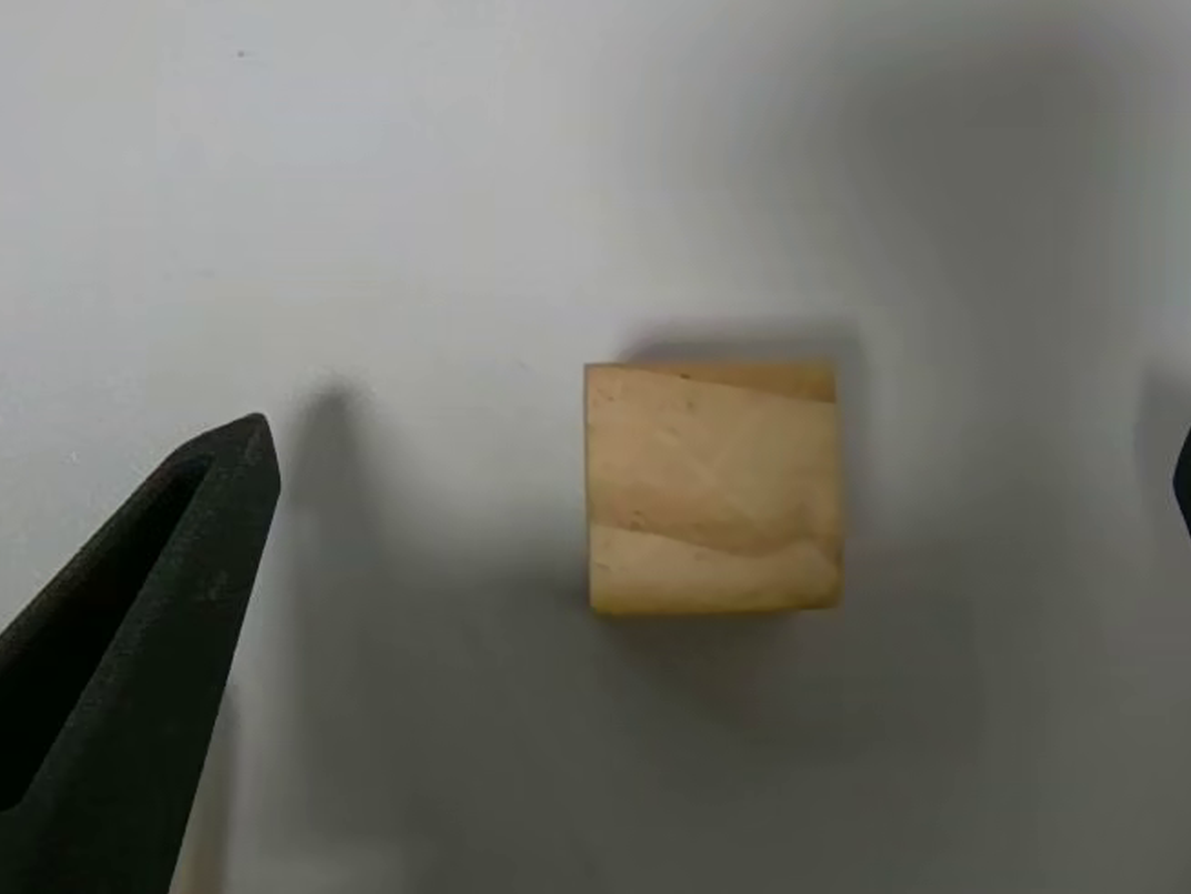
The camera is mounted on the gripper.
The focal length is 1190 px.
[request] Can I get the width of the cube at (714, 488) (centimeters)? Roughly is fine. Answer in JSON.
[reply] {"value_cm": 3}
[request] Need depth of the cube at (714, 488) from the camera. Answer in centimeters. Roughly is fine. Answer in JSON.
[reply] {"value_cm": 13}
